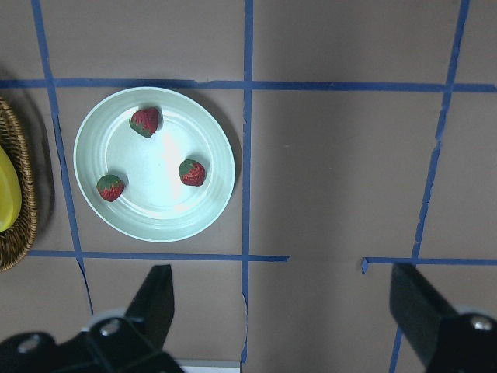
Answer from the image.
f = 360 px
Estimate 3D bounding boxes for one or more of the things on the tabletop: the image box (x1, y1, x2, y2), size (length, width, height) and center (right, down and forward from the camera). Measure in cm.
- light green plate: [74, 87, 235, 242], [19.0, 18.9, 2.3], [-11.5, -2.4, 45.6] cm

